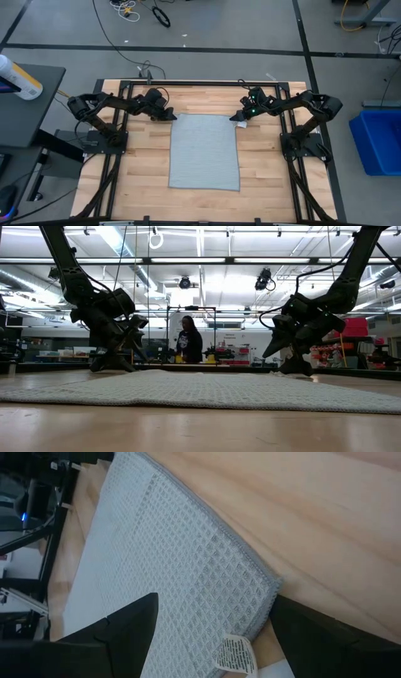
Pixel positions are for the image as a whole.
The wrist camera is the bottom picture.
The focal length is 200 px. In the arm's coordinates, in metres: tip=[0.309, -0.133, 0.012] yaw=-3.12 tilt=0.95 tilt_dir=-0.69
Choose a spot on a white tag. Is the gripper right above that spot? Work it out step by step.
White tag: pixel (236, 654)
Where the gripper would land: (241, 601)
Gap right in the picture ≈ -0.003 m
Gap up in the picture ≈ -0.030 m
Picture right, in the arm's axes = (cos(yaw), sin(yaw)) = (cos(-3.12), sin(-3.12)) = (-1.000, -0.022)
Picture up, in the arm's axes = (-sin(yaw), cos(yaw)) = (0.022, -1.000)
Move = gap right * picture right + gap up * picture up = -0.003 * (-1.000, -0.022) + (-0.030) * (0.022, -1.000) = (0.002, 0.030) m
Target = tip + move = (0.309, -0.133) + (0.002, 0.030) = (0.311, -0.103) m
Length of the move = sqrt(0.002^2 + 0.030^2) = 0.030 m
Lined up (within 0.02 m)? 0.030 >= 0.02, so no
